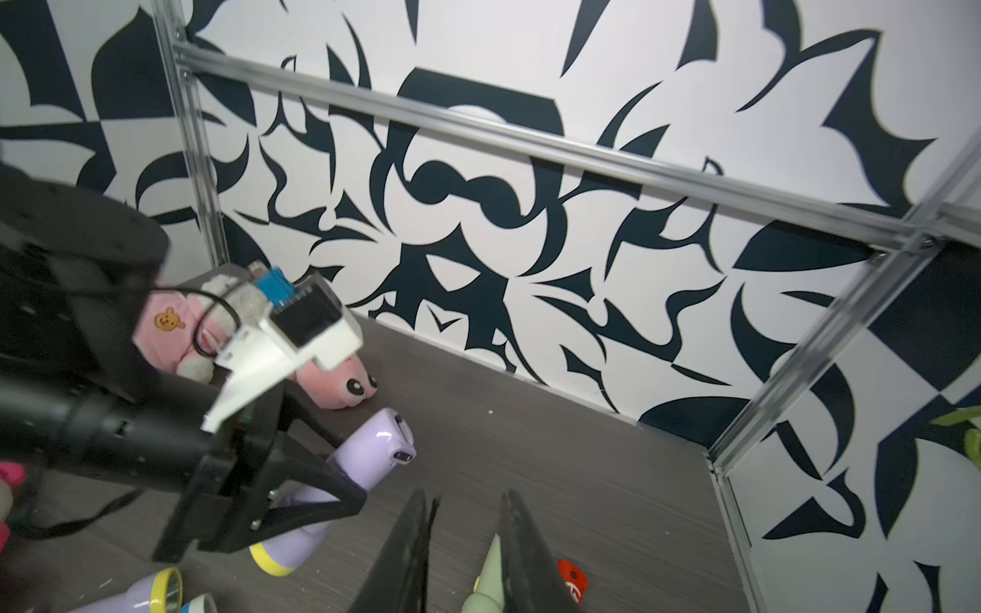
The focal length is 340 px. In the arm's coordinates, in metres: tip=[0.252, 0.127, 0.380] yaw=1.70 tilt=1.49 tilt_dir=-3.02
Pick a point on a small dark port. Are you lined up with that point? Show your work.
Small dark port: at (403, 456)
Going straight down, the gripper lands: below the picture
Error right in the picture: about -0.032 m
Error up in the picture: about 0.100 m
Picture right, in the arm's axes = (cos(yaw), sin(yaw)) = (cos(1.70), sin(1.70)) = (-0.129, 0.992)
Picture up, in the arm's axes = (-sin(yaw), cos(yaw)) = (-0.992, -0.129)
Move = error right * picture right + error up * picture up = -0.032 * (-0.129, 0.992) + 0.100 * (-0.992, -0.129) = (-0.095, -0.045) m
Target = tip + move = (0.252, 0.127) + (-0.095, -0.045) = (0.157, 0.082) m
Distance to move = sqrt((-0.095)^2 + (-0.045)^2) = 0.105 m
Lined up (within 0.02 m)? 0.105 >= 0.02, so no
